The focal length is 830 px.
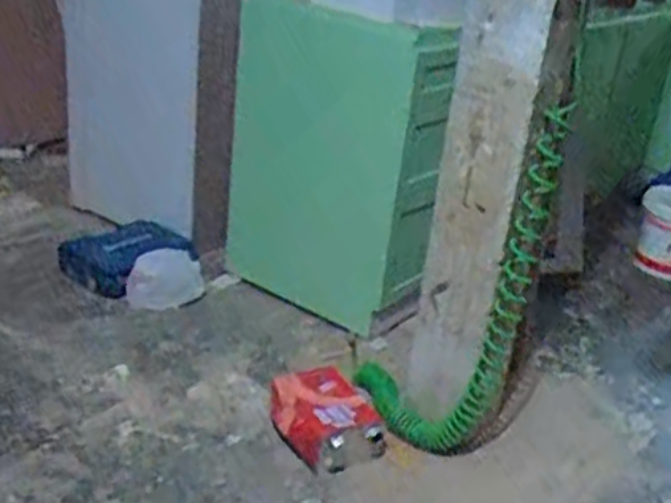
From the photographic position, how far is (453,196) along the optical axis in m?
1.661

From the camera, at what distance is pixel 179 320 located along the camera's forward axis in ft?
7.474

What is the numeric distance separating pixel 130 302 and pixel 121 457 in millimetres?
668

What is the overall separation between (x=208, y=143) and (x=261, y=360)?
59.7 cm

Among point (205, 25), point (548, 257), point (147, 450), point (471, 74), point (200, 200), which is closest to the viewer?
point (471, 74)

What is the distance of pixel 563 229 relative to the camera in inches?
112.77

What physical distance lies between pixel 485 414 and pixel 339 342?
1.661 ft

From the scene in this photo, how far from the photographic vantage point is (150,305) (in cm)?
234.6

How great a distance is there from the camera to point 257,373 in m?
2.105

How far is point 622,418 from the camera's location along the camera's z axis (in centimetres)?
207.9

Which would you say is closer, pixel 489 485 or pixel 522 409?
pixel 489 485

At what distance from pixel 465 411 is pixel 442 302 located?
9.62 inches

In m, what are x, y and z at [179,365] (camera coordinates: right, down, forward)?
(-0.391, 0.287, 2.096)

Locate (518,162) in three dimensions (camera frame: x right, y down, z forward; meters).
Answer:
(0.351, -0.172, 1.582)

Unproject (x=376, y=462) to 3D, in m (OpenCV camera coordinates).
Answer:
(0.090, 0.463, 1.819)

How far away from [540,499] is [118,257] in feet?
4.517

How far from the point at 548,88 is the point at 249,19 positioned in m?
0.869

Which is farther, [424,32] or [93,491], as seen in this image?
[424,32]

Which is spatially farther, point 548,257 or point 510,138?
point 548,257

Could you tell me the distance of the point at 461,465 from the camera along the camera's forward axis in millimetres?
1873

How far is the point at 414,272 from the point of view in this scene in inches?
85.32

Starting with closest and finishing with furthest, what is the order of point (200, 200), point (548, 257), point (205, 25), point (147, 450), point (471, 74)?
point (471, 74)
point (147, 450)
point (205, 25)
point (200, 200)
point (548, 257)

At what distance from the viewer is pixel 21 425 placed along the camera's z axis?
1894mm
